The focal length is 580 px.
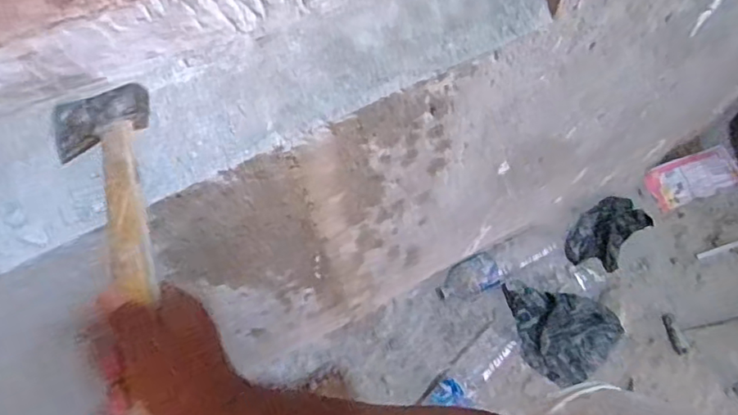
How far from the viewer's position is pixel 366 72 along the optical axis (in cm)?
53.2

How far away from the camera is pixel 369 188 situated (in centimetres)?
71.0

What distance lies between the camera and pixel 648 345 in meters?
1.314

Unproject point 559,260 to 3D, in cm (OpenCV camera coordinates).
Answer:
(47.3, 13.1, 141.2)

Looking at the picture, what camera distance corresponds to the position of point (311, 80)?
532mm

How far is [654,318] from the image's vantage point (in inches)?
52.76

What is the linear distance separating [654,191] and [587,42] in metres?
0.987

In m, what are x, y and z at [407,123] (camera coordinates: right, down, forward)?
(0.041, -0.088, 0.598)

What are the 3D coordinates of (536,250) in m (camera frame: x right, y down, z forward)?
(0.410, 0.102, 1.388)

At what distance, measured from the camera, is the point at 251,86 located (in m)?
0.527

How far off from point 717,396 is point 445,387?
0.611 meters

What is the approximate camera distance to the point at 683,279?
4.497 ft

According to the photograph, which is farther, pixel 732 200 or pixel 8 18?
pixel 732 200

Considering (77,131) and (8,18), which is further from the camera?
(77,131)

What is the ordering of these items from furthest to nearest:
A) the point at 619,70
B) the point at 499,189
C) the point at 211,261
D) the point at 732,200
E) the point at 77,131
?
the point at 732,200 > the point at 499,189 > the point at 619,70 > the point at 211,261 > the point at 77,131

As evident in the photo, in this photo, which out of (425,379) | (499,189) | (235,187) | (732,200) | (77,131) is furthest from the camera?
(732,200)

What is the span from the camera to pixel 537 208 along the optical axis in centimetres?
133.0

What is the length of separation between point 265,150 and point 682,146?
48.96 inches

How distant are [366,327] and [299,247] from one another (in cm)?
66.9

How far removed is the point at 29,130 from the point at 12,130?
0.011 meters

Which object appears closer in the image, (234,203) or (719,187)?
(234,203)

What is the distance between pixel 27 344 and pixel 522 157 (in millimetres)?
666

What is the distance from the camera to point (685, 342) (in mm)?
1319
